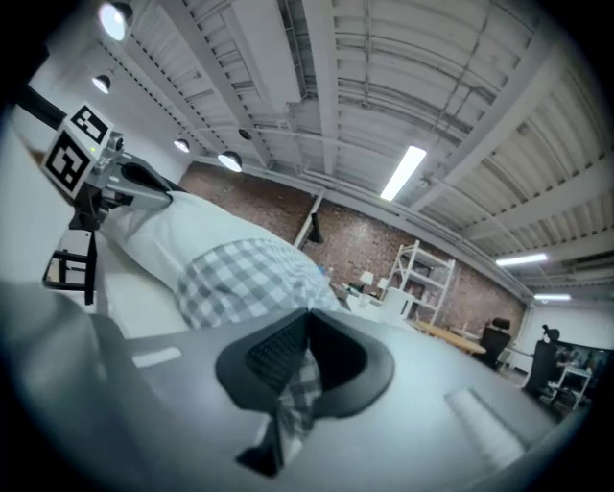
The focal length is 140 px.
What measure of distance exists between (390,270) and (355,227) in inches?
47.11

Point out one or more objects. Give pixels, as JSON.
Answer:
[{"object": "checked pillowcase", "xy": [296, 389]}]

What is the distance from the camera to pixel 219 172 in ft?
13.36

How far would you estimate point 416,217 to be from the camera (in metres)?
2.56

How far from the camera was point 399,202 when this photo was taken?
9.349ft

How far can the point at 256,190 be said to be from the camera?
12.008ft

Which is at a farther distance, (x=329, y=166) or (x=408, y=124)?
(x=329, y=166)

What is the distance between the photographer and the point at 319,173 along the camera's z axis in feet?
9.61

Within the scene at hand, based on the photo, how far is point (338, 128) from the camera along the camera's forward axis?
198.4 cm

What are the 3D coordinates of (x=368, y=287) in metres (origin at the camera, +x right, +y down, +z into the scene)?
(1.220, 1.012, 2.786)

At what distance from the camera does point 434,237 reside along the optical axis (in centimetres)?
270.8

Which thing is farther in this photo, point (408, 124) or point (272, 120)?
point (272, 120)

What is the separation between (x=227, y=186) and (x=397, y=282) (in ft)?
16.63

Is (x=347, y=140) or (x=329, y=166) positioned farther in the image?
(x=329, y=166)

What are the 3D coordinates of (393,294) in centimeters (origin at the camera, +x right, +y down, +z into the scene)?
(54.4, 36.1, 82.8)

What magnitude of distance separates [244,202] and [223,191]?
954 mm

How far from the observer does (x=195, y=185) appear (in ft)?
13.63

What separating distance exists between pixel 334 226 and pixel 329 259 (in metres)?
0.74
